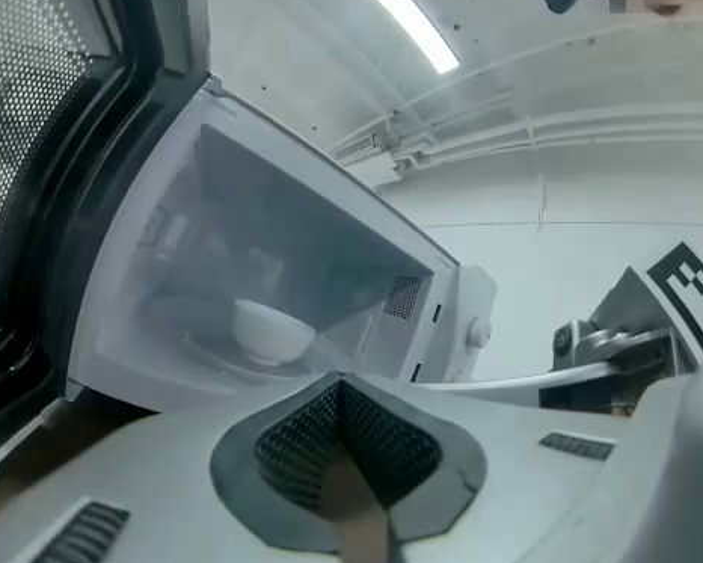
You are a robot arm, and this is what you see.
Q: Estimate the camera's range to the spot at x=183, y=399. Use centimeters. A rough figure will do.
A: Approx. 14 cm.
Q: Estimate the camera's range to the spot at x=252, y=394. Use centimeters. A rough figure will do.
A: Approx. 8 cm.
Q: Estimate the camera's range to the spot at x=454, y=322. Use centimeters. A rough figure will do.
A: Approx. 27 cm.
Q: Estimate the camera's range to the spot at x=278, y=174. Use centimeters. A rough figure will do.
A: Approx. 16 cm.
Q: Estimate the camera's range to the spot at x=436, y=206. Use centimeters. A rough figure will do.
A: Approx. 252 cm.
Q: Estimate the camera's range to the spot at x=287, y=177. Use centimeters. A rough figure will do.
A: Approx. 16 cm.
